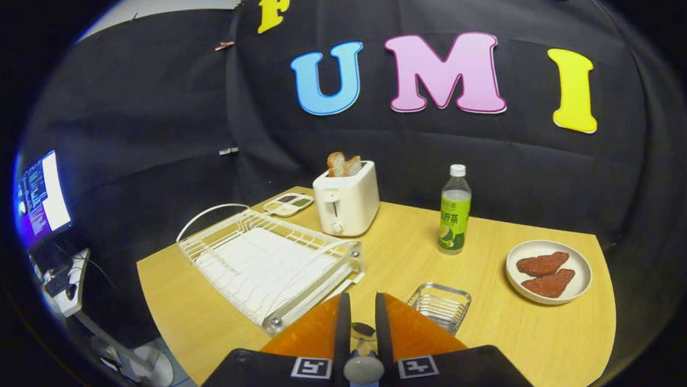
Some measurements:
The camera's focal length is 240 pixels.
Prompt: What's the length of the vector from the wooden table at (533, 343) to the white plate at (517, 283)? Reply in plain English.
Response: ~5.3 in

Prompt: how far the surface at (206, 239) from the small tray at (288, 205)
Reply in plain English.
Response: Roughly 11.8 in in a straight line.

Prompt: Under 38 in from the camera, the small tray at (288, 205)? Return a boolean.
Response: True

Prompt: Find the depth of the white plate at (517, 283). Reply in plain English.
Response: The camera is 11.6 in from the white plate at (517, 283).

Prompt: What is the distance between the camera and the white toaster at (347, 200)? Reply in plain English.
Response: Maybe 20.7 in.

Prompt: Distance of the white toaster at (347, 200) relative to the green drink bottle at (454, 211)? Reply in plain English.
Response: My estimate is 9.2 in.

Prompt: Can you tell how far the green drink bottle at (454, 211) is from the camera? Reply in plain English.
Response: I'd say 16.2 in.

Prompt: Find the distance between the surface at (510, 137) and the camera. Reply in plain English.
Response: It's about 20.3 in away.

